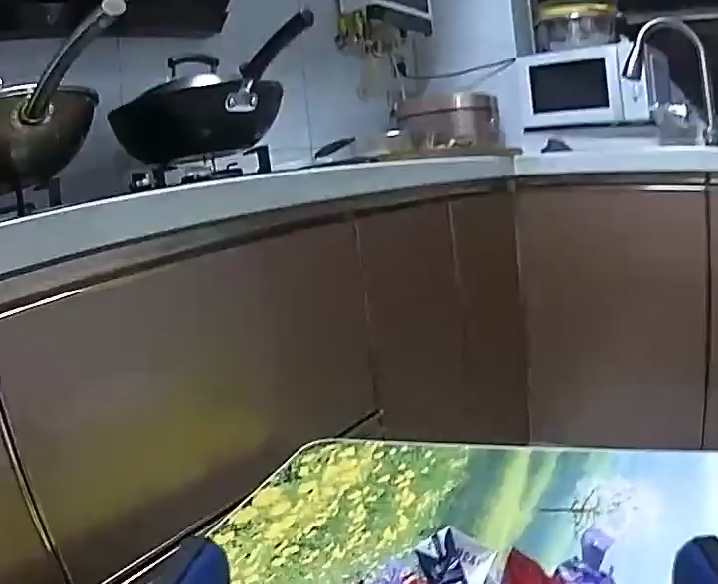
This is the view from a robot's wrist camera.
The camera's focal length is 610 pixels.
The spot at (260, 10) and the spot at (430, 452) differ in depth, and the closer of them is the spot at (430, 452).
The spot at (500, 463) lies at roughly 65 centimetres from the camera.
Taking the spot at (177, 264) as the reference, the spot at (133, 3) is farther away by 46 centimetres.
